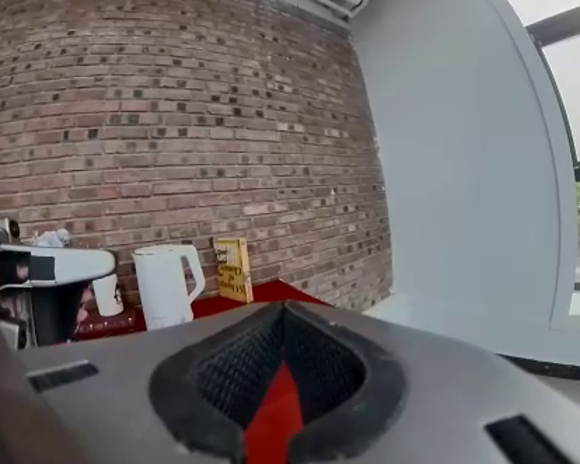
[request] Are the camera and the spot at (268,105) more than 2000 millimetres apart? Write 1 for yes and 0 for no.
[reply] 0
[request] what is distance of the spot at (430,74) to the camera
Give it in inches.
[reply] The spot at (430,74) sits about 37.0 inches away.
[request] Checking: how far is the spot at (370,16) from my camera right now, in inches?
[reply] That's 42.8 inches.
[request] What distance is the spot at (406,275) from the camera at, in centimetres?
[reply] It's about 139.5 centimetres away.
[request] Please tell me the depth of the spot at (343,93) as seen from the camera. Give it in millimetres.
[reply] I'd say 1222 millimetres.
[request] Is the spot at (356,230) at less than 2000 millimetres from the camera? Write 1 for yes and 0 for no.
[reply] 1
